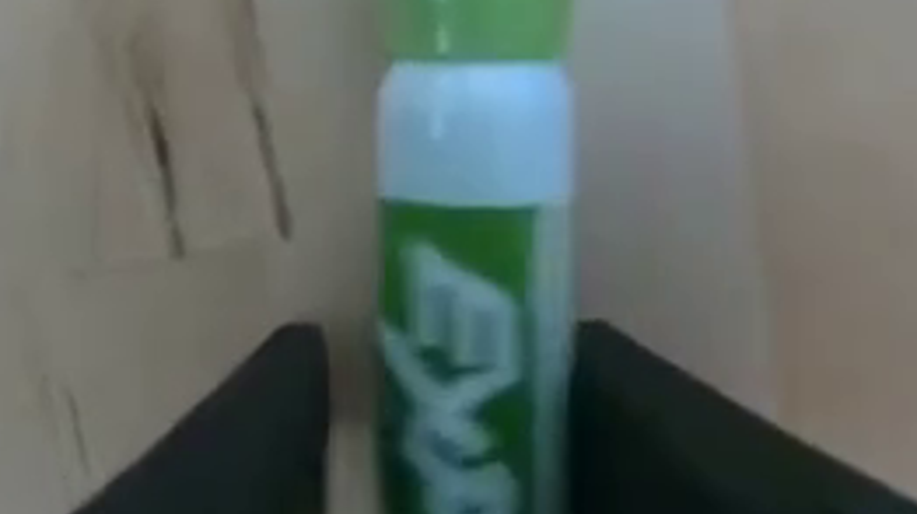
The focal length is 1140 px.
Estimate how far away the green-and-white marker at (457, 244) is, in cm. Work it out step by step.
True size ~ 1.4 cm
Endpoints: (383, 244), (568, 244)
Size in pixels = 568 - 383 = 185 px
Distance from the camera = focal length * true size / size in pixels = 1140 * 1.4 / 185 = 8.6 cm
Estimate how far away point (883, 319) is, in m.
0.096
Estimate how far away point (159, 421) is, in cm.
9.7
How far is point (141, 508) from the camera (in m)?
0.069
